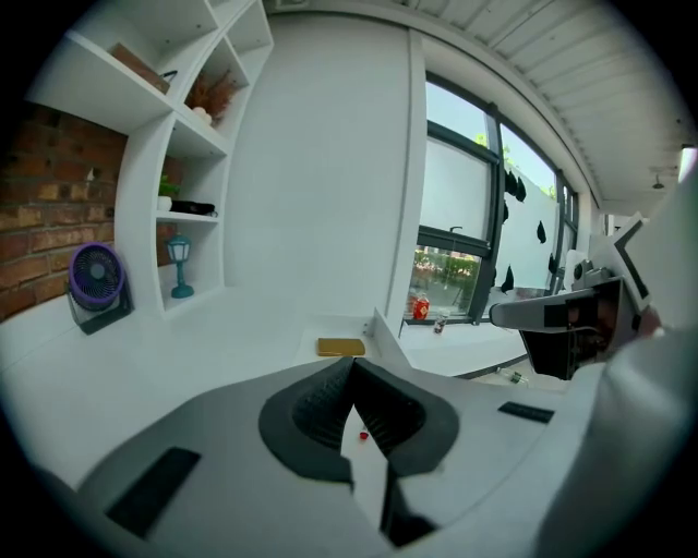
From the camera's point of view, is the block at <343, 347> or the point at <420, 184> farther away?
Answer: the point at <420, 184>
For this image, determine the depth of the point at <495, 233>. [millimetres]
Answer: 1066 mm
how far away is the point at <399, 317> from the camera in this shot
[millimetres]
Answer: 840 mm
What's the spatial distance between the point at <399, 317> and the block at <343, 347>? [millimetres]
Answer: 446 mm
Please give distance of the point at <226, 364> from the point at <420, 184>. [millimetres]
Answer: 941 mm
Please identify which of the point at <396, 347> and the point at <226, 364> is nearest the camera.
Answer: the point at <226, 364>
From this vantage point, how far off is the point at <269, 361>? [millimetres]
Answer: 260 mm
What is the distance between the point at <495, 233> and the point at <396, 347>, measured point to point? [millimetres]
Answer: 1372 mm
